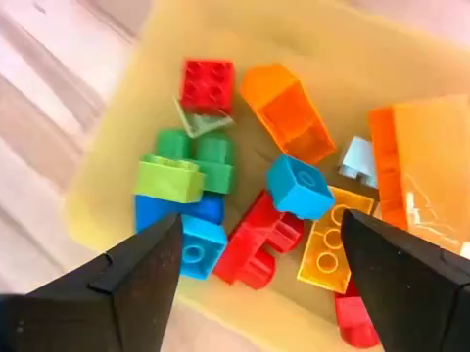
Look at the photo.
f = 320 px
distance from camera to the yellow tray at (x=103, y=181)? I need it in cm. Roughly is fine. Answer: About 26 centimeters
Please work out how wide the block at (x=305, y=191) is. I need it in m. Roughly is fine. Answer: About 0.05 meters
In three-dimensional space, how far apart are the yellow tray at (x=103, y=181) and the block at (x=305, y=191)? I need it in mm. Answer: About 166 millimeters
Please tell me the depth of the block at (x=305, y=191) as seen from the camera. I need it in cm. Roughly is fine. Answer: About 19 centimeters
